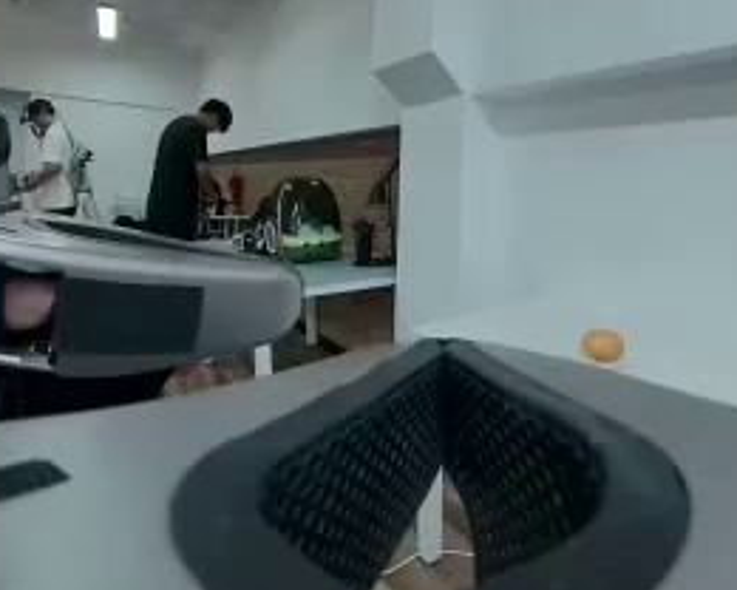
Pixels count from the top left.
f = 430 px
<question>How far away from the viewer does point (x=239, y=21) sit (meters)?</question>
<answer>about 4.09 m</answer>
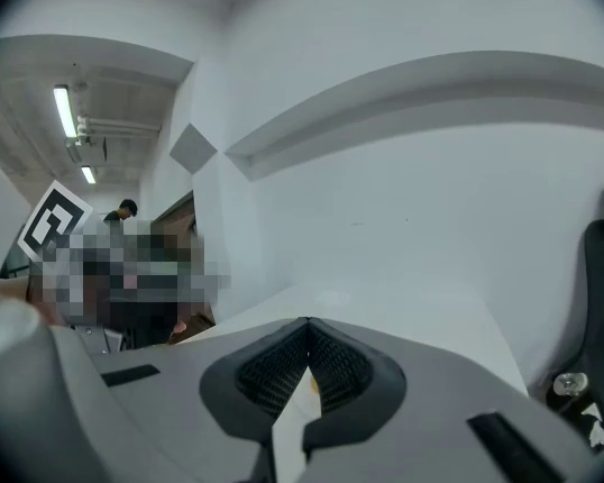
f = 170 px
<question>How far away from the viewer does point (x=277, y=203) sit (meters)?</question>
<answer>about 0.80 m</answer>
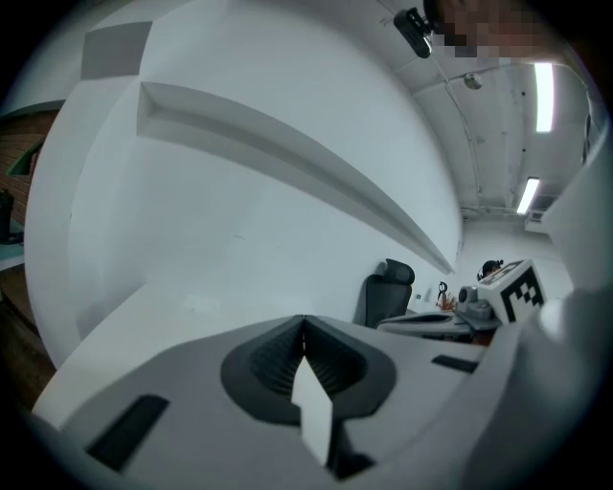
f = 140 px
<question>How far away from the viewer does point (x=319, y=260) sit (meters)?</question>
<answer>about 0.74 m</answer>
